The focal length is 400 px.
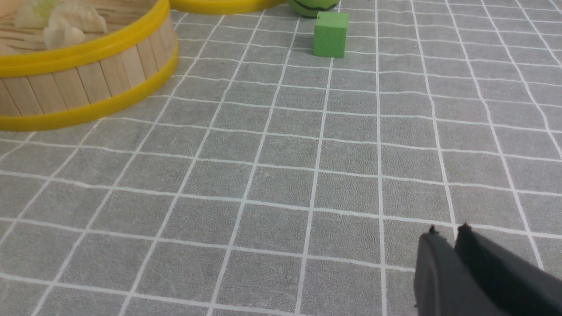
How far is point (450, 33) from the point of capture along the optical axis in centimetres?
48.2

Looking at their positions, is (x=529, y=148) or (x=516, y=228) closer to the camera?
(x=516, y=228)

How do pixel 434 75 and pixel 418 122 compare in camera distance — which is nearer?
pixel 418 122

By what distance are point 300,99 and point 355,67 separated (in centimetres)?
8.5

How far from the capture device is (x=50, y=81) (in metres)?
0.33

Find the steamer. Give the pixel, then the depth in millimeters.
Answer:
[86, 78], 341 millimeters

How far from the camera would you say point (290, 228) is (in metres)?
0.27

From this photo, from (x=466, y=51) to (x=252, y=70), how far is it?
0.788 ft

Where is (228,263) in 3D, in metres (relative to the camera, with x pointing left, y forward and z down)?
(0.033, 0.249, 0.066)

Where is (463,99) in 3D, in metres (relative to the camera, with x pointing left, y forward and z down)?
(-0.174, 0.380, -0.056)

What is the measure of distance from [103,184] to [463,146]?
0.28 m

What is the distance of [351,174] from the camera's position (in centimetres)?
30.7

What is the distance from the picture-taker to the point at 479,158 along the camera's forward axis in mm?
318

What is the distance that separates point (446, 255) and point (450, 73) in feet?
1.20

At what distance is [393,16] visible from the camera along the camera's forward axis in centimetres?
51.8

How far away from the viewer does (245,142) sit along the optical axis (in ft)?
1.10

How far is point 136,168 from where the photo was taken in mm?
315

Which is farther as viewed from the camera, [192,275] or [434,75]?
[434,75]
